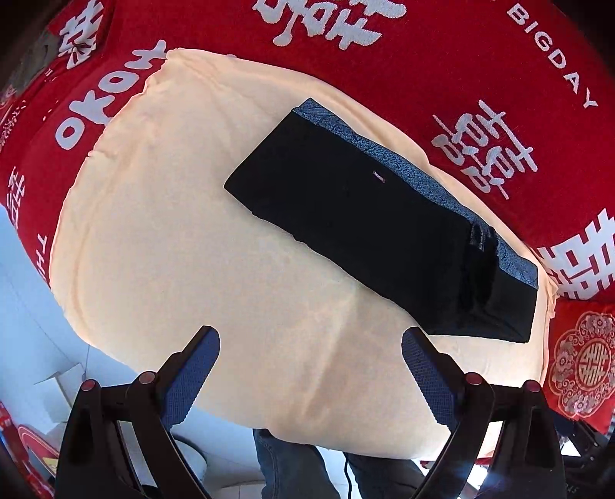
Operator: I need to know which is nearer the camera, the surface at (172,364) or the surface at (445,351). Tell me briefly.
Robot: The surface at (172,364).
Operator: Who's farther from the camera here, the surface at (223,446) or the surface at (276,331)? Tell me briefly.
Robot: Probably the surface at (223,446).
Operator: What depth would a depth sensor at the camera report for the surface at (398,159)? Report lengths in inches. Tell me briefly.
Robot: The depth is 11.4 inches.
Operator: What's the camera depth reading for the surface at (261,289)? Report lengths in inches. Tell me briefly.
Robot: Somewhere near 10.1 inches.
Operator: Tell me how far it is between the surface at (261,289) and the surface at (398,159). Report lengths in inches. Tell me briefly.
Robot: Estimated: 9.7 inches.
Operator: depth from camera for the surface at (265,89)
Report lengths in inches. Tell me briefly.
Robot: I'd say 11.3 inches.
Operator: What distance separates the surface at (223,446) from the surface at (445,351)? Report lengths in inches. Tell me briefly.
Robot: ~33.0 inches
